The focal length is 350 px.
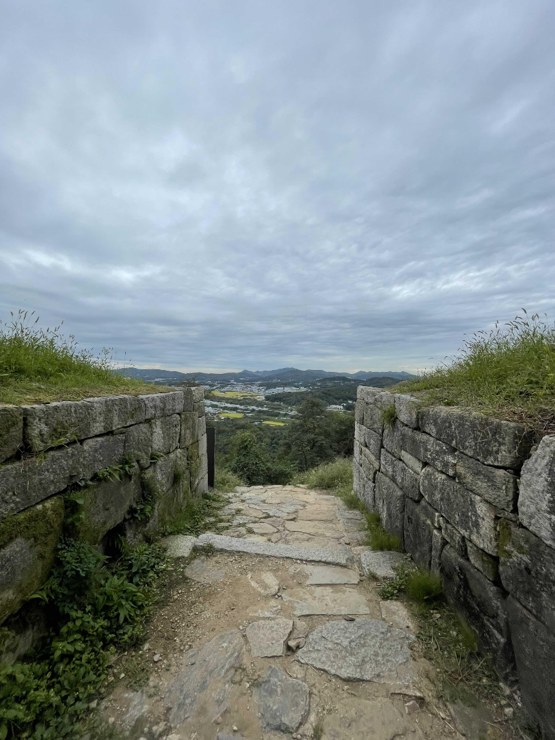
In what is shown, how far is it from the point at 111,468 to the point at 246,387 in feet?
91.3

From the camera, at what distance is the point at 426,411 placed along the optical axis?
11.0 feet

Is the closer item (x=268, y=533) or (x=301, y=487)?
(x=268, y=533)

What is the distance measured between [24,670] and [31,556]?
0.57m

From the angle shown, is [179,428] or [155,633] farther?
[179,428]

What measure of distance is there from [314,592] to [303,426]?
20.2 m

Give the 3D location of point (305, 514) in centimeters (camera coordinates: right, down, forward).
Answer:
(46, 237, 565)

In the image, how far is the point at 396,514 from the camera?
4062mm

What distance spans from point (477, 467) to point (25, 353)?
403 cm

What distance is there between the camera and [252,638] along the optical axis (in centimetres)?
249

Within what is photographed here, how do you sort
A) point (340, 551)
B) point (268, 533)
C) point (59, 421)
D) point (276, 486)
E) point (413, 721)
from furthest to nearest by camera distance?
1. point (276, 486)
2. point (268, 533)
3. point (340, 551)
4. point (59, 421)
5. point (413, 721)

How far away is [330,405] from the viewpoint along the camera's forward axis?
78.0 ft

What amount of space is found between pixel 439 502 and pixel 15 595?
3.09m

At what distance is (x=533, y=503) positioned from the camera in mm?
1909

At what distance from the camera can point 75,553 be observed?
2.39 metres

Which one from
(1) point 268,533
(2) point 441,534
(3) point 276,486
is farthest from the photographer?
(3) point 276,486

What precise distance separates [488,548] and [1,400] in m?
3.29

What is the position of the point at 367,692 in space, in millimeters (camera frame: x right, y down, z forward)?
(544, 1947, 2086)

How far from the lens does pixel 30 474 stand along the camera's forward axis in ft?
7.00

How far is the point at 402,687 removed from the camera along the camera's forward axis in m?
2.12

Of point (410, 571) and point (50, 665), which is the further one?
point (410, 571)

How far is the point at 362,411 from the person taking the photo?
6203 mm

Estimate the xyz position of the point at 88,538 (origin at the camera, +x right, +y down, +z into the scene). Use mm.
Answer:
(-1458, 1294, 2658)
